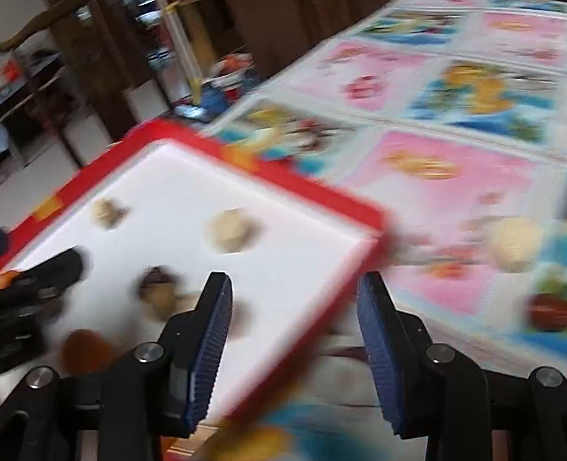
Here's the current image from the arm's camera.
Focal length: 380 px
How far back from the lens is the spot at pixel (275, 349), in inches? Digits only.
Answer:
7.1
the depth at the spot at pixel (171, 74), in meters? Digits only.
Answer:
3.255
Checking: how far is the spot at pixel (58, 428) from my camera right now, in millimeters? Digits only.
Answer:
56
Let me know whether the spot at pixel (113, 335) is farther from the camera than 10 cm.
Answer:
Yes
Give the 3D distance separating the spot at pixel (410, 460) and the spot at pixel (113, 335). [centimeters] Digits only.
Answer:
17.7
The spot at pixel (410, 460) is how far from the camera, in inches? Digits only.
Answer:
5.0
